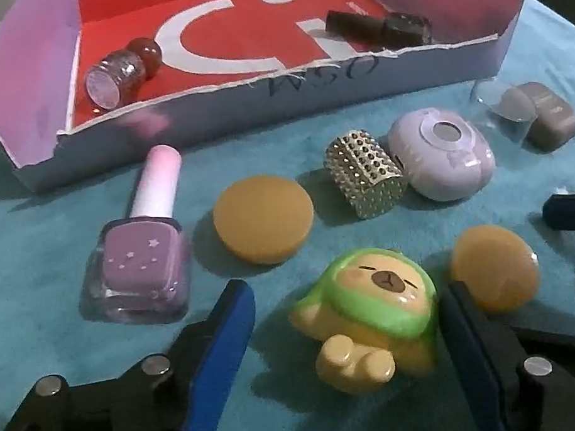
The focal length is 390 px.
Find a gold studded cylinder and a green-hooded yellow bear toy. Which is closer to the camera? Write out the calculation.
Gold studded cylinder: at (367, 176), depth: about 15.5 cm
Green-hooded yellow bear toy: at (373, 305), depth: about 10.4 cm
Depths: 10.4 < 15.5
Closer: green-hooded yellow bear toy
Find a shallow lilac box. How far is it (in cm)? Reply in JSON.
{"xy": [254, 97], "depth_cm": 17.1}
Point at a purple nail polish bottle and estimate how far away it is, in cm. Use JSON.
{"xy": [141, 267], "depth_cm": 11.8}
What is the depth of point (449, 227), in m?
0.17
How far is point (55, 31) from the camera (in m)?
0.22
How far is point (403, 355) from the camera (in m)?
0.10
